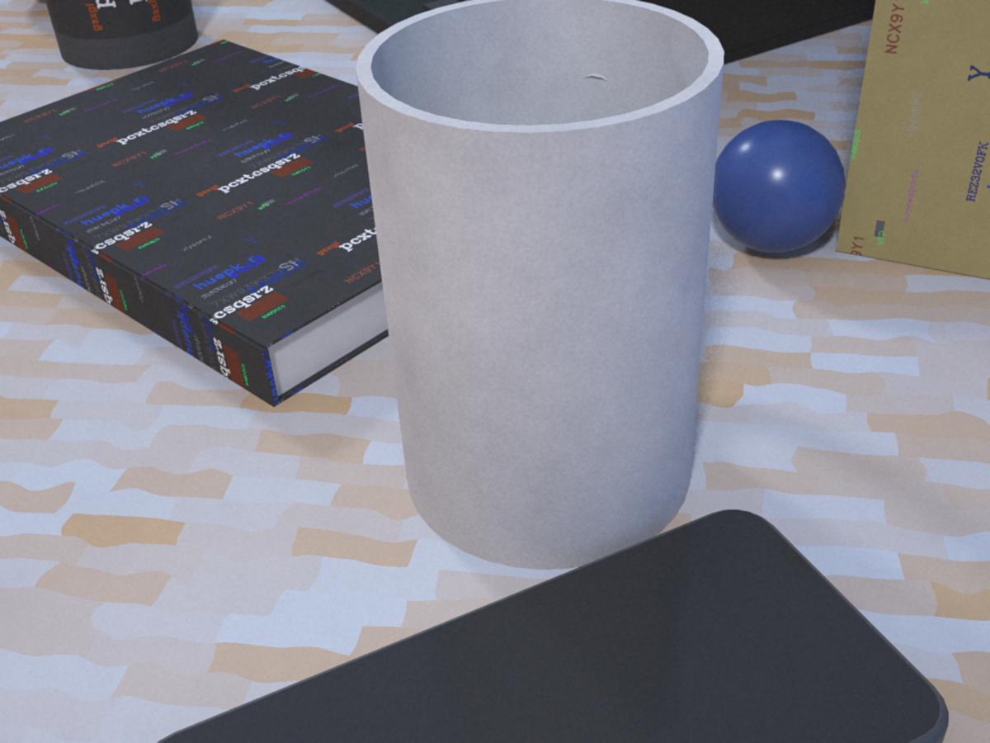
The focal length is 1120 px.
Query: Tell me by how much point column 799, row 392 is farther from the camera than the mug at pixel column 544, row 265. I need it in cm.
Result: 10.0
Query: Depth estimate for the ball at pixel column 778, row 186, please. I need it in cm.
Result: 34.6
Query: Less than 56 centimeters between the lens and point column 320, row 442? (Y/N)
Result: Y
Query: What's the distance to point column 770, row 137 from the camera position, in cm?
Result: 35.0
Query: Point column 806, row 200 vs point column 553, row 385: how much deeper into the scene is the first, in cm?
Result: 11.4
